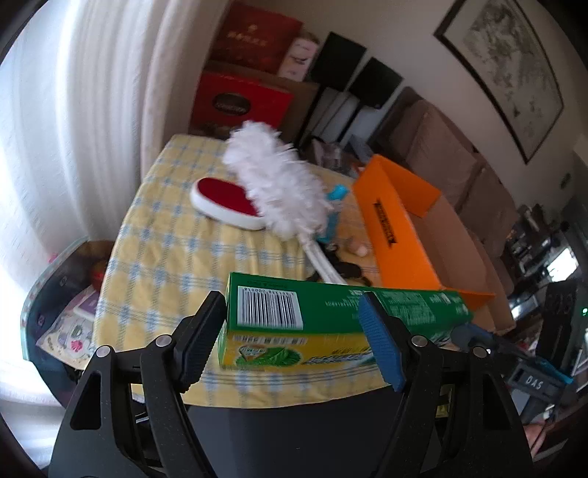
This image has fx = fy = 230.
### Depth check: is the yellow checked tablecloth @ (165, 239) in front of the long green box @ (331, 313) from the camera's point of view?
no

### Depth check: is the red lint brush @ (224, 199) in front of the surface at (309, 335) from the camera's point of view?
no

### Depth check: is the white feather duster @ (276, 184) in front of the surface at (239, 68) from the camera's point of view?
yes

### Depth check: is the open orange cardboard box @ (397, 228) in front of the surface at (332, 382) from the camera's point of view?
no

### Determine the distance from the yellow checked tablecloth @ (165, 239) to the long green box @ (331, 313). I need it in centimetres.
It comes to 19.6 cm.

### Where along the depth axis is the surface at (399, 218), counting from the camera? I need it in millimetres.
It's about 303 mm away.

